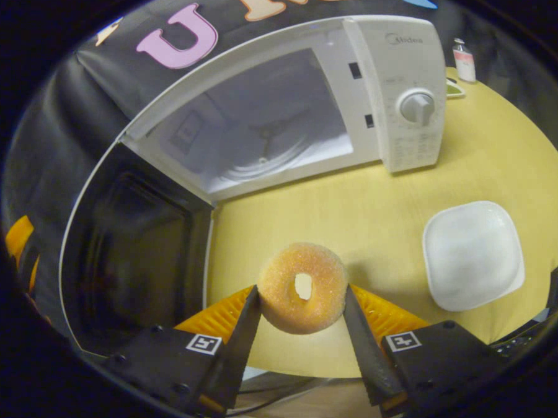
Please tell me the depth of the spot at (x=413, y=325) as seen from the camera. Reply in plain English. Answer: From where the picture was taken, the spot at (x=413, y=325) is about 6.7 cm away.
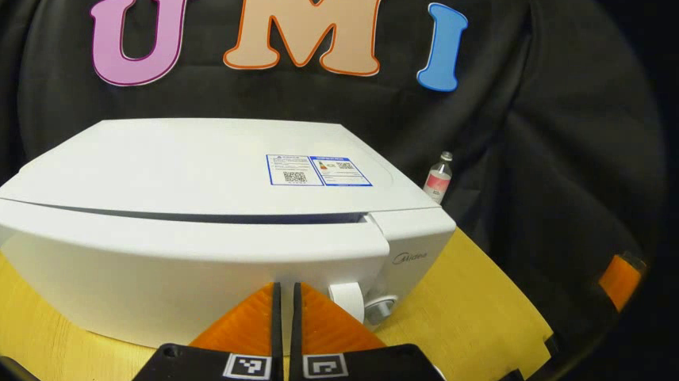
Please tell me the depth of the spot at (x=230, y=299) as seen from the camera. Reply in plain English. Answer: From where the picture was taken, the spot at (x=230, y=299) is about 13.2 cm away.
